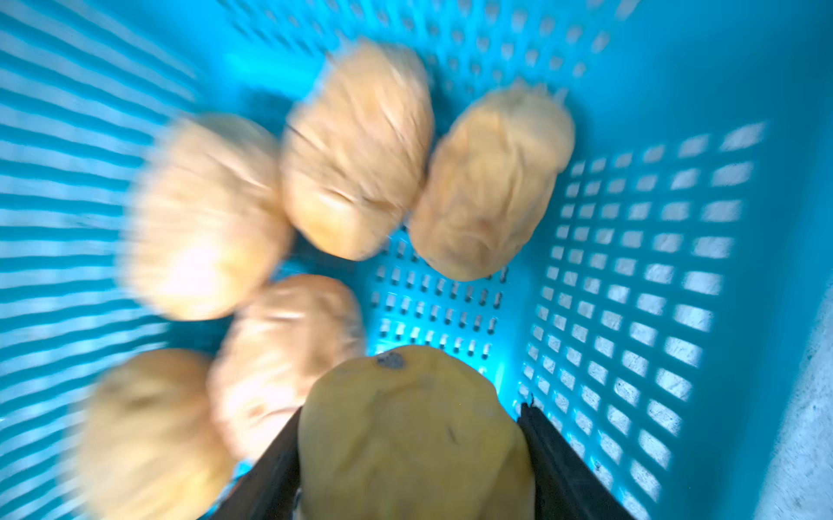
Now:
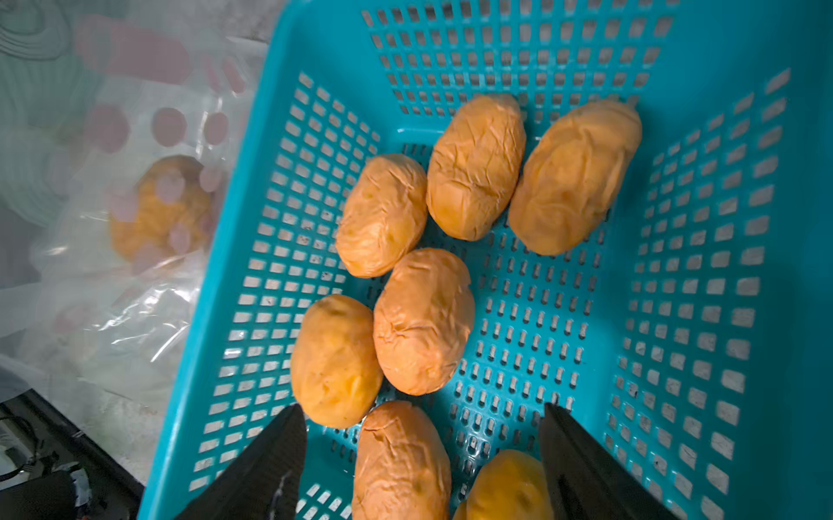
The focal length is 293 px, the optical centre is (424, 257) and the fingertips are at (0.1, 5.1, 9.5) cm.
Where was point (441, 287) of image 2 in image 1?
[318, 345]
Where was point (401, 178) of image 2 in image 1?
[241, 172]
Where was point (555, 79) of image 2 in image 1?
[477, 37]
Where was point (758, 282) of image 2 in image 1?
[696, 352]
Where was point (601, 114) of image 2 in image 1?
[536, 121]
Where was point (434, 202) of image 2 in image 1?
[299, 211]
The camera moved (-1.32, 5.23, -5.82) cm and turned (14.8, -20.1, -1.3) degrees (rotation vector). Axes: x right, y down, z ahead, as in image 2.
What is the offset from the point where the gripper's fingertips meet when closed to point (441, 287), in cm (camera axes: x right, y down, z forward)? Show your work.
Same point in image 1: (318, 345)
Lens distortion: small
Corrected for the turn = (318, 345) rotated by (-14.8, 20.1, 1.3) degrees = (417, 426)
Shift in y = 426 − 287 = 139 px
Pixels from centre = 426 − 257 = 169 px
Depth = (focal length × move down − pixels from centre × move ahead) ÷ shift = (293 × 5.23 − 169 × (-5.82)) ÷ 139 = (1532.39 − (-983.58)) ÷ 139 = 2515.97 ÷ 139 = 18.1 cm
Right of the camera ≈ 1.1 cm
Down from the camera ≈ 1.7 cm
Offset = (right, down, depth) − fingertips = (1.1, 1.7, 18.1) − (0.1, 5.1, 9.5) = (1.0, -3.4, 8.6) cm
Between the fingers? no
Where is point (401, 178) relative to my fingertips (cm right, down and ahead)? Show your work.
Same point in image 1: (241, 172)
Lens distortion: small
Corrected for the turn = (241, 172) rotated by (-14.8, 20.1, 1.3) degrees = (367, 254)
Shift in y = 254 − 178 = 76 px
Pixels from centre = 254 − 257 = -3 px
Depth = (focal length × move down − pixels from centre × move ahead) ÷ shift = (293 × 5.23 − (-3) × (-5.82)) ÷ 76 = (1532.39 − 17.46) ÷ 76 = 1514.93 ÷ 76 = 19.9 cm
Right of the camera ≈ -1.5 cm
Down from the camera ≈ -5.0 cm
Offset = (right, down, depth) − fingertips = (-1.5, -5.0, 19.9) − (0.1, 5.1, 9.5) = (-1.6, -10.1, 10.4) cm
Between the fingers? no
